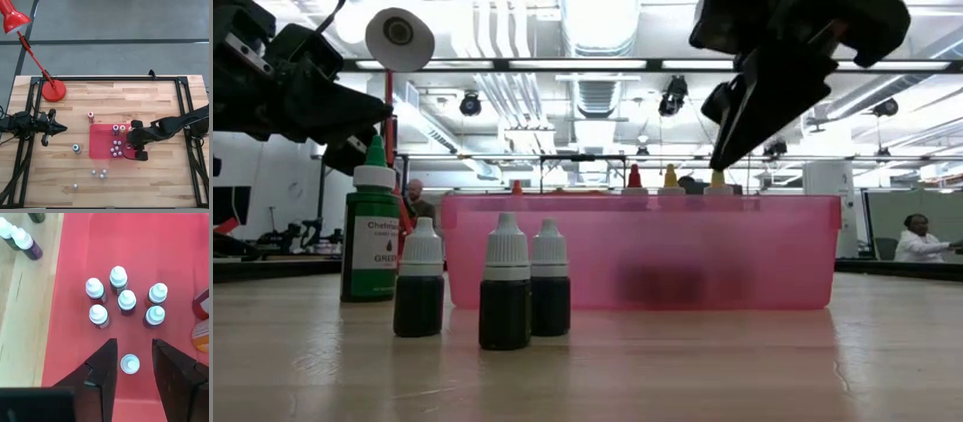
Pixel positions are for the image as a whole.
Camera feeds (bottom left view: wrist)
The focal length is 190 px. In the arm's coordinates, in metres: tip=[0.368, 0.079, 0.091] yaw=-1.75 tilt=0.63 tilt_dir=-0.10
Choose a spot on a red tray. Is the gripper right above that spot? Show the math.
Red tray: pixel (179, 248)
Spot straight below the gripper: (136, 356)
Offset right in the image ≈ 0.059 m
Offset up in the image ≈ 0.137 m
Image right, in the arm's axes = (cos(yaw), sin(yaw)) = (cos(-1.75), sin(-1.75)) = (-0.178, -0.984)
Image up, in the arm's axes = (-sin(yaw), cos(yaw)) = (0.984, -0.178)
Move = offset right × image right + offset up × image up = 0.059 × (-0.178, -0.984) + 0.137 × (0.984, -0.178) = (0.124, -0.082) m
New position = tip + move = (0.368, 0.079) + (0.124, -0.082) = (0.492, -0.003) m
Distance to move = √(0.124² + (-0.082)²) = 0.149 m
Lined up (within 0.02 m)? 0.149 ≥ 0.02, so no
